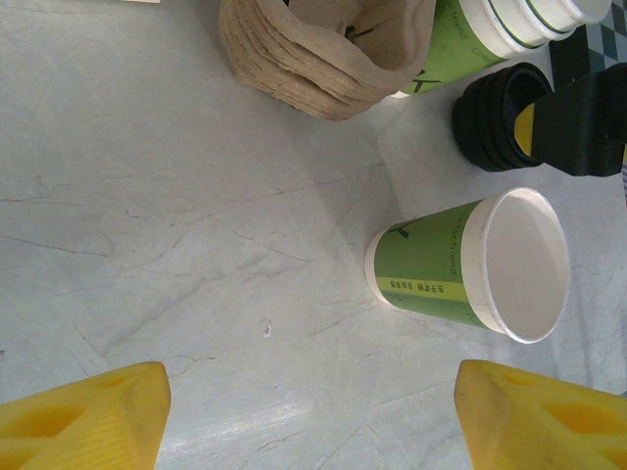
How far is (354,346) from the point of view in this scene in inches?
11.10

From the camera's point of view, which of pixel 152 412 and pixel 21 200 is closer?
pixel 152 412

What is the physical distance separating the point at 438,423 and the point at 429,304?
0.144 m

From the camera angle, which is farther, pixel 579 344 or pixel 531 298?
pixel 579 344

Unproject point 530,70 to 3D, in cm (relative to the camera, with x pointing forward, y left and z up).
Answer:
(32.9, -19.2, 14.3)

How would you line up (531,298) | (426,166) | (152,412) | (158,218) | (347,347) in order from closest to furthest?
(152,412), (158,218), (531,298), (347,347), (426,166)

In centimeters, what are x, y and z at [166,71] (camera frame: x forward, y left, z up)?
(22.7, 8.4, 9.8)

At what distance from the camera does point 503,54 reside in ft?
0.791

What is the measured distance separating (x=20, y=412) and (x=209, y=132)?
19.6 centimetres

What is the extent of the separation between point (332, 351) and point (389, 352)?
0.054 m

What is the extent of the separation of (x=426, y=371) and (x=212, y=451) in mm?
182

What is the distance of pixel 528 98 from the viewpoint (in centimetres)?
35.8

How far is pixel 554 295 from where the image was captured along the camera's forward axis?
238 millimetres

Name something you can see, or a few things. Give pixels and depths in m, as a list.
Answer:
- cup carriers (323,54): 0.181 m
- single paper cup (431,265): 0.229 m
- tabletop (148,196): 0.217 m

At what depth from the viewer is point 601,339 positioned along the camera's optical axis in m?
0.485

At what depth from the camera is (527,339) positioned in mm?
209

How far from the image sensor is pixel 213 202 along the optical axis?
236 millimetres

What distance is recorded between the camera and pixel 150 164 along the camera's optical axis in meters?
0.218
